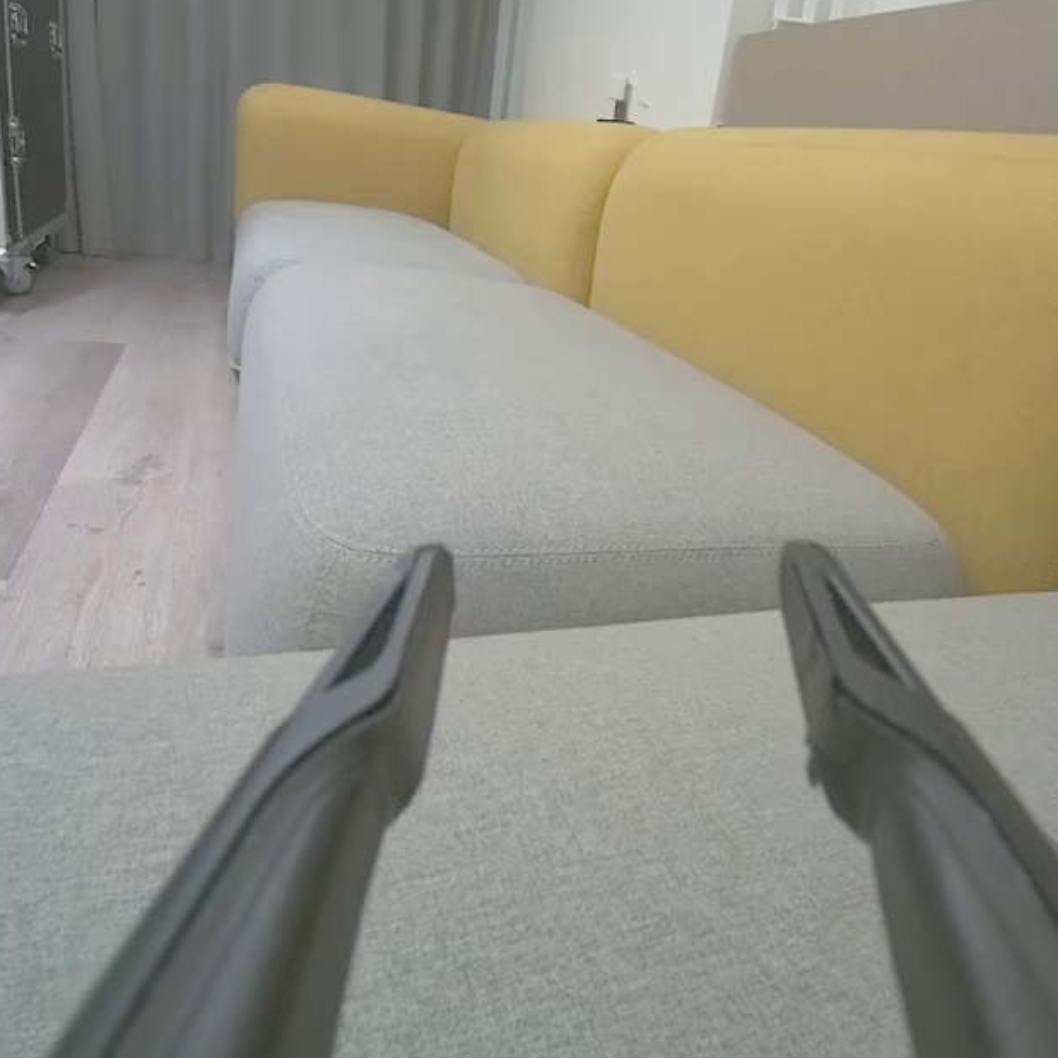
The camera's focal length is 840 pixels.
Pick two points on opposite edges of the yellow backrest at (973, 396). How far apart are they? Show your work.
Physical size ≈ 43.3 cm
Endpoints: (965, 572), (987, 135)
Size in the image = √((987 − 965)² + (572 − 135)²) = 438 px
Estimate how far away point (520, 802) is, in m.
0.26
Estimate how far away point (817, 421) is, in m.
0.94
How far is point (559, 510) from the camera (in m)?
0.57
